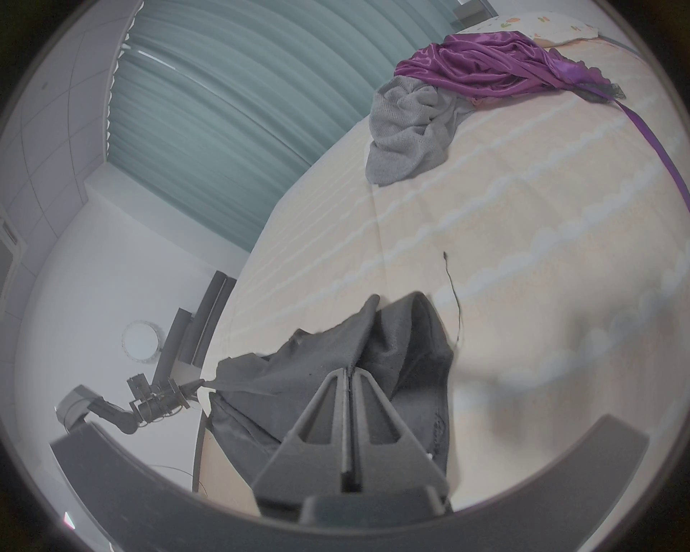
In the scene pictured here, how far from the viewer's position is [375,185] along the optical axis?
0.32m

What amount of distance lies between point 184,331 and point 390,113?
2515 mm

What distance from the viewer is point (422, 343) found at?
12.1 centimetres

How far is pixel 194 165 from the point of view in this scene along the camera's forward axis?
54.13 inches

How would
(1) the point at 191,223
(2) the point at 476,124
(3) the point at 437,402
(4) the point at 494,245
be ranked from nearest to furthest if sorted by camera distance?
(3) the point at 437,402, (4) the point at 494,245, (2) the point at 476,124, (1) the point at 191,223

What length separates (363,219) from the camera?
0.28 metres

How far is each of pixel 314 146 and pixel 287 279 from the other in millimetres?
1362

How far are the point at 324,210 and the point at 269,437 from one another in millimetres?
456

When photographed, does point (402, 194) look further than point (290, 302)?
No

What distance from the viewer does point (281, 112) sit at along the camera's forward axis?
1057 millimetres

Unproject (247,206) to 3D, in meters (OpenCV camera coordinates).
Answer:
(-1.058, -0.761, 1.825)

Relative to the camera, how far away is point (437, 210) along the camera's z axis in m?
0.19

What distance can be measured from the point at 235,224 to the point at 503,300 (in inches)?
98.66

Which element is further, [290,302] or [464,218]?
[290,302]

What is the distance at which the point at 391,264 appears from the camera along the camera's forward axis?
0.20 meters

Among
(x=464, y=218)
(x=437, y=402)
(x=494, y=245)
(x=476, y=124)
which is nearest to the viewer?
(x=437, y=402)

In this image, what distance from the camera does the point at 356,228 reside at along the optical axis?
290 millimetres

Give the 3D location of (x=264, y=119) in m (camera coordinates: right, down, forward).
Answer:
(-0.611, -1.199, 1.091)

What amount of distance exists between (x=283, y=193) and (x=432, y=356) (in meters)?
1.91

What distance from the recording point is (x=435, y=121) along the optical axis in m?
0.21

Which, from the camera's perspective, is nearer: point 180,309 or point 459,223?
point 459,223

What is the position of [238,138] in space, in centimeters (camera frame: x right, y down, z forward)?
(-88.7, -115.6, 120.8)

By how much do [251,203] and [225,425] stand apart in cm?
201.1
